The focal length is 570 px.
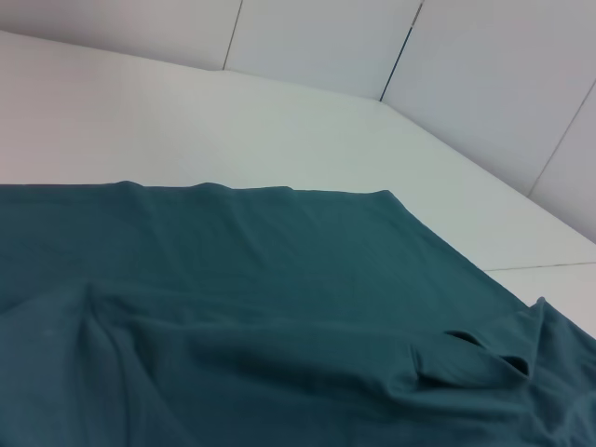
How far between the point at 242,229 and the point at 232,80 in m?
0.504

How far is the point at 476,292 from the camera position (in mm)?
575

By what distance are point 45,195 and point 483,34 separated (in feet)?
2.820

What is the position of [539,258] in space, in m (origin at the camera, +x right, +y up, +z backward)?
(0.318, -0.040, -0.736)

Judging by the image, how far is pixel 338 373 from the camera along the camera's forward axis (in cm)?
39.4

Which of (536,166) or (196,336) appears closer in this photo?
(196,336)

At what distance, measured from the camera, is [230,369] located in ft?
1.184

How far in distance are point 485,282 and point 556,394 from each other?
15.7 cm

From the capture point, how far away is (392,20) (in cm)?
111.9

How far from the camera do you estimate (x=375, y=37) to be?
1.122 metres

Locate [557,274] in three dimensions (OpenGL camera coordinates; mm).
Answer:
(327, -58, -707)

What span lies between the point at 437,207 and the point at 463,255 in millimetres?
138

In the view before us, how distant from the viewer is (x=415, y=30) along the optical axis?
1151 mm

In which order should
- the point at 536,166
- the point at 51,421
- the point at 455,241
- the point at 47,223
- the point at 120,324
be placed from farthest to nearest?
1. the point at 536,166
2. the point at 455,241
3. the point at 47,223
4. the point at 120,324
5. the point at 51,421

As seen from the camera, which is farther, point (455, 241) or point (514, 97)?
point (514, 97)

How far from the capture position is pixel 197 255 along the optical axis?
1.513 ft

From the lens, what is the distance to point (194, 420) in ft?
1.041
